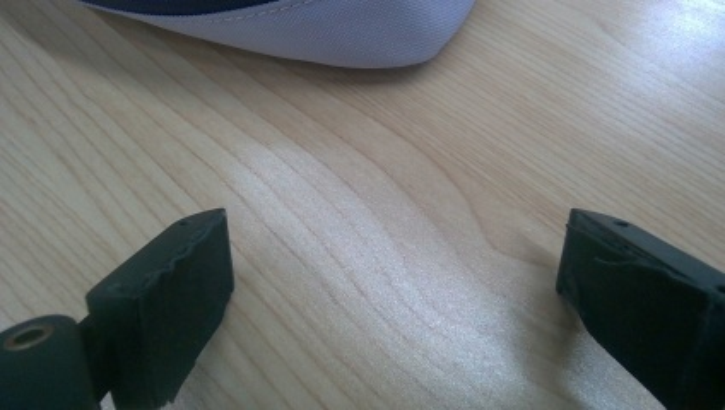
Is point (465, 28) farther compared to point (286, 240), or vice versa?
point (465, 28)

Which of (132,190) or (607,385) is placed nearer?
(607,385)

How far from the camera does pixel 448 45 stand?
0.142 metres

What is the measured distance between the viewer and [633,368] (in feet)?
0.228

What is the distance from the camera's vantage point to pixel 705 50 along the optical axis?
0.140 m

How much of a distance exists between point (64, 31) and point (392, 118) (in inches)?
5.42

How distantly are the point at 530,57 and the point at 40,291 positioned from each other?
17.4 cm

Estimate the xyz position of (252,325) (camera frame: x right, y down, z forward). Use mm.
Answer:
(-28, 31, 95)

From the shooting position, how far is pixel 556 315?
0.095 metres

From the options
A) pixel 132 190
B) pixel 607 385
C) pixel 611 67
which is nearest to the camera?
pixel 607 385

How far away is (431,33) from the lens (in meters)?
0.121

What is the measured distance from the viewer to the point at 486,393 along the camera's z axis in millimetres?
87

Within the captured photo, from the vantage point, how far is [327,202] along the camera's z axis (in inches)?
4.37

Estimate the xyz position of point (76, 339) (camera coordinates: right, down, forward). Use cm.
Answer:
(-3.8, 1.8, 4.9)

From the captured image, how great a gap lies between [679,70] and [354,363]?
0.154 meters

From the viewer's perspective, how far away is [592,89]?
131mm

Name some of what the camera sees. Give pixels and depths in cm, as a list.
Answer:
- pencil case (342, 29): 11.3 cm
